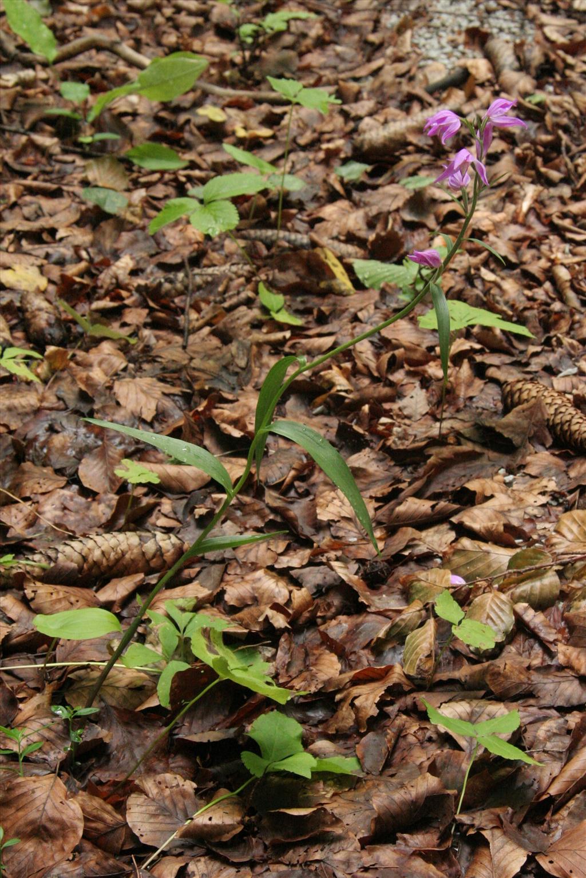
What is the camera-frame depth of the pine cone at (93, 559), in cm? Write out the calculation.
Opposite edges: (0, 577), (184, 542)
Real size across the view ≈ 13.3 cm
Size in pixels = √((184 - 0)² + (577 - 542)²) = 187 px
Focal length ≈ 2770 px
Distance from the camera = focal length · real size / size in pixels = 2770 · 13.3 / 187 = 197.0 cm
